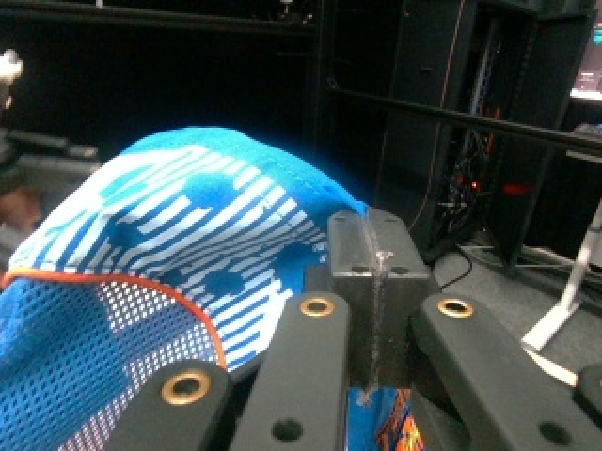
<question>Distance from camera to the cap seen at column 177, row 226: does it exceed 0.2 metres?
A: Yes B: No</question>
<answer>B</answer>
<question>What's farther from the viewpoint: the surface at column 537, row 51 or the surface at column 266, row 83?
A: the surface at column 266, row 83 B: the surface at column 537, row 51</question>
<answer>B</answer>
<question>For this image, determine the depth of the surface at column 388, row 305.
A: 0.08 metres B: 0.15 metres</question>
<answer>A</answer>
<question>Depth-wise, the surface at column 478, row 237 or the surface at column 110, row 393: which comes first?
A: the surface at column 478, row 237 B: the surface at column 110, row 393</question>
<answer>B</answer>
